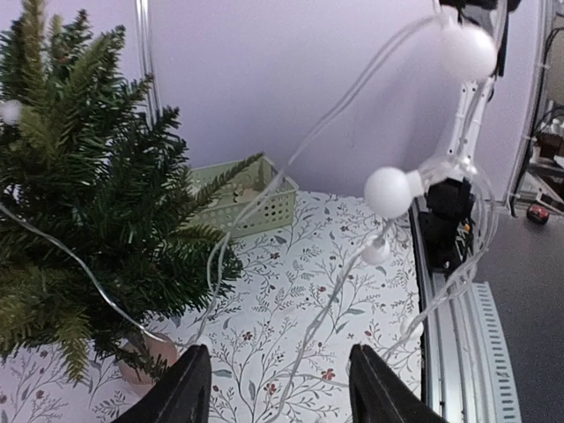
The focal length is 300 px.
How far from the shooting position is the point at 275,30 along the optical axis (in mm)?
638

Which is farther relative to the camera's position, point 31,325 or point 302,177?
point 302,177

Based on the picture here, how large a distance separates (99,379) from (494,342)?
56.1cm

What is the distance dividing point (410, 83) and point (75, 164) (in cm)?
67.7

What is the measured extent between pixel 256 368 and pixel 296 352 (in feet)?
0.189

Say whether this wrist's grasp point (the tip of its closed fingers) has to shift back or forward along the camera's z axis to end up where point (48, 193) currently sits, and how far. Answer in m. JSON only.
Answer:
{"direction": "forward", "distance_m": 0.061}

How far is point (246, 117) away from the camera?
773 millimetres

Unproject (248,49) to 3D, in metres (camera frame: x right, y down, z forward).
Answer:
(-0.078, -0.394, 0.679)

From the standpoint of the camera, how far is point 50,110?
12.9 centimetres

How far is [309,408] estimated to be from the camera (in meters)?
0.293

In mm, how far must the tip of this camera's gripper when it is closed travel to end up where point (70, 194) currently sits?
170

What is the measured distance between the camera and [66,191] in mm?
164

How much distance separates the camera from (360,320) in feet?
1.328

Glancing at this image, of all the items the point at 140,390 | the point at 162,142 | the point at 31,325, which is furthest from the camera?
the point at 140,390

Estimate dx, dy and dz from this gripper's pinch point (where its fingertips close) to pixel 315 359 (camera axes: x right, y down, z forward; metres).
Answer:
(0.046, 0.145, 0.259)

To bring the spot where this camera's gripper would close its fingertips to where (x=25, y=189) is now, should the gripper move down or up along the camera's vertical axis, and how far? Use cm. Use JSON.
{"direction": "up", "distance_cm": 6.3}

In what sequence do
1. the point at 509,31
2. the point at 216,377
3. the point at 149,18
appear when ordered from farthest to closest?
the point at 149,18 → the point at 509,31 → the point at 216,377

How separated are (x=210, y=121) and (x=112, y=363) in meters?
0.659

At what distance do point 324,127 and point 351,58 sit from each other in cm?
18.5

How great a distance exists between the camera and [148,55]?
73.5 centimetres

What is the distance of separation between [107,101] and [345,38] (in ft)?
1.976

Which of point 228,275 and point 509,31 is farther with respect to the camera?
point 509,31

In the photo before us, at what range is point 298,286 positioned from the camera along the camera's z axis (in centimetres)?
47.3

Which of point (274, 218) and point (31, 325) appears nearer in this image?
point (31, 325)

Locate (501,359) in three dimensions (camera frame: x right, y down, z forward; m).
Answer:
(0.313, 0.215, 0.305)

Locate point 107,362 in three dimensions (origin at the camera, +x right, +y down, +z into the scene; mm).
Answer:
(-242, 218, 335)

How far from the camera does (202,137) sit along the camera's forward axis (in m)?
0.838
